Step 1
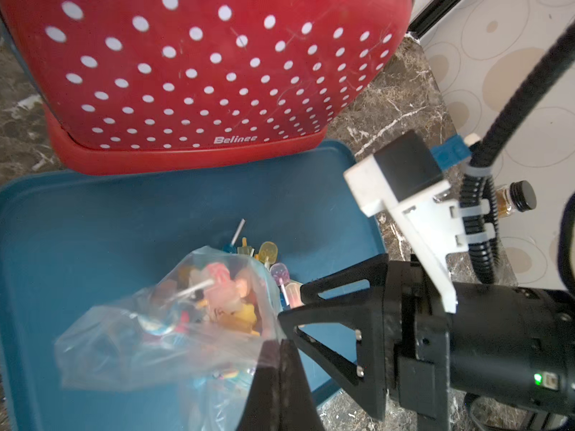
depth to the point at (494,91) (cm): 50.8
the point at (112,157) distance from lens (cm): 18.8
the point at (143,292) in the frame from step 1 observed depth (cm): 20.3
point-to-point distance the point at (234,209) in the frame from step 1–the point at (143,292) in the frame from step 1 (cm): 11.0
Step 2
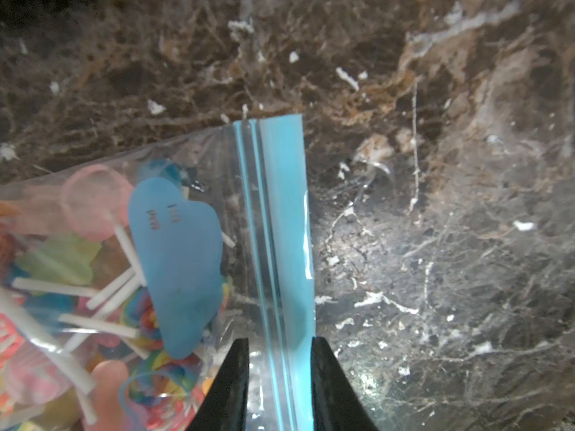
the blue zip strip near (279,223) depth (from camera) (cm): 9.8
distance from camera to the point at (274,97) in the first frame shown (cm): 18.1
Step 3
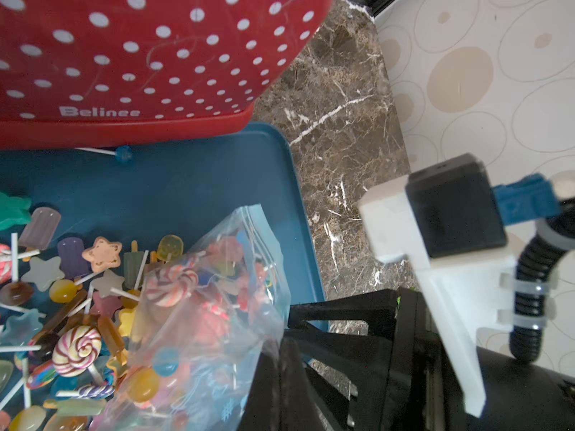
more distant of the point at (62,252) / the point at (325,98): point at (325,98)
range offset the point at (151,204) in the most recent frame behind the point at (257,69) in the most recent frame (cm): 4.1
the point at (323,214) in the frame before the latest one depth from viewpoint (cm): 9.9
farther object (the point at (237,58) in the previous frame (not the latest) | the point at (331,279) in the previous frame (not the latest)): point at (331,279) in the previous frame (not the latest)
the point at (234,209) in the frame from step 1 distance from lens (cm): 25.8
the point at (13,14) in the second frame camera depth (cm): 7.3
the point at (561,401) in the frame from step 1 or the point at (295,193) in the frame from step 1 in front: point at (561,401) in the frame from step 1
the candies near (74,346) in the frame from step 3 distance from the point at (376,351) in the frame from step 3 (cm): 18.0
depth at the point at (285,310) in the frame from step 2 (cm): 10.7
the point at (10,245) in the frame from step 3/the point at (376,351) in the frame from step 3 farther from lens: point at (10,245) in the frame from step 3
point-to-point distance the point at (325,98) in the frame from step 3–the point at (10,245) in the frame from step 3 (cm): 37.1
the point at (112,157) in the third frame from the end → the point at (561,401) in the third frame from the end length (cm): 30.0
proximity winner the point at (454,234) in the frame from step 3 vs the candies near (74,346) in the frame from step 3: point at (454,234) in the frame from step 3
